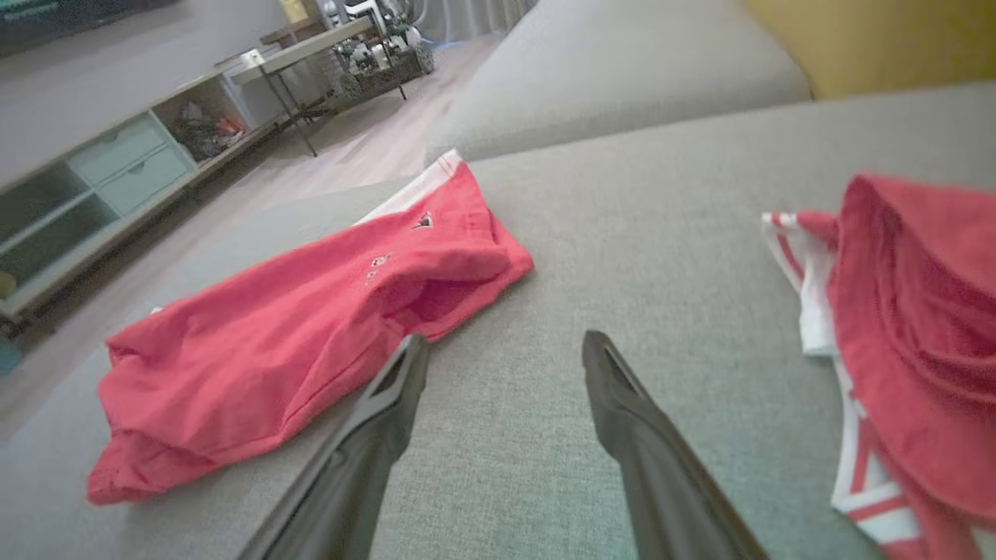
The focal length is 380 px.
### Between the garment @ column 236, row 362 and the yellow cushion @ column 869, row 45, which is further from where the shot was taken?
The yellow cushion

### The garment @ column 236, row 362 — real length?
About 0.249m

